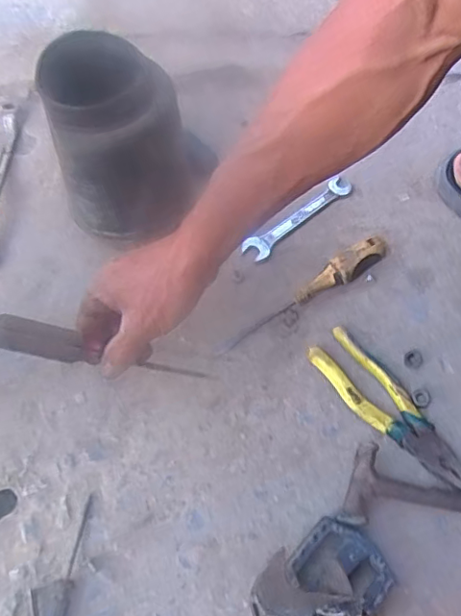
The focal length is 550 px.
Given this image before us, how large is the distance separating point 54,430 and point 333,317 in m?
0.301

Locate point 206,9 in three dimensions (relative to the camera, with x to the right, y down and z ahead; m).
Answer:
(-0.029, -0.398, 0.736)

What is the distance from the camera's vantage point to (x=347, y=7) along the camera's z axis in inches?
13.49

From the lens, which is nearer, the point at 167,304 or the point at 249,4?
the point at 167,304

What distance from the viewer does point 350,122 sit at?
0.377 m

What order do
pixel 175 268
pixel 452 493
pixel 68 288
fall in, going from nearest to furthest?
pixel 175 268 < pixel 452 493 < pixel 68 288

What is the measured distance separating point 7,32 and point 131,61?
32.3cm

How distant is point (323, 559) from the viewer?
1.587ft

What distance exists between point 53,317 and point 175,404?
0.164 meters

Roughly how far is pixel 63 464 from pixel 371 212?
1.381 feet

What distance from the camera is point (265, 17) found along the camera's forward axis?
2.400 feet

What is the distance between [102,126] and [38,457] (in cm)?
31.6

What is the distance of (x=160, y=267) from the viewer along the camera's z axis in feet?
1.436

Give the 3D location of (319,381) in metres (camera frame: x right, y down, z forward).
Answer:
(0.093, 0.076, 0.563)

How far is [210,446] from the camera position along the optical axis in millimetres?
548

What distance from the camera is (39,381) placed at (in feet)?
1.917

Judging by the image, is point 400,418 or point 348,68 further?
point 400,418

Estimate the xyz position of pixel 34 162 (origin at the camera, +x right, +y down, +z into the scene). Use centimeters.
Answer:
(-23.3, -17.6, 69.9)

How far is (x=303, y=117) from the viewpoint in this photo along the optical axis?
37.7 cm

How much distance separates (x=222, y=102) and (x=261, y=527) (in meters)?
0.500

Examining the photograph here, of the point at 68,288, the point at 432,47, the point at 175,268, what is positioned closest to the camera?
the point at 432,47

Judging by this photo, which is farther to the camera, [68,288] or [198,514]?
[68,288]

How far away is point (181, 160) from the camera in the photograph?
56.4cm
